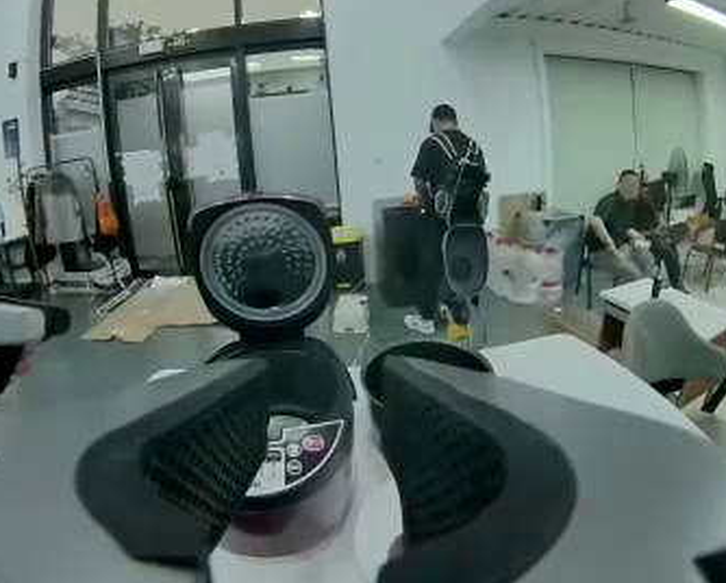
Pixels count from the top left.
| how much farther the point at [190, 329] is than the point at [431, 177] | 0.55 m |
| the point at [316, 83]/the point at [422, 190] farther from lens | The point at [316, 83] |
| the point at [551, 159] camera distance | 3.21 m |
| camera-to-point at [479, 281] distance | 2.11 m |
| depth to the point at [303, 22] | 2.55 m |
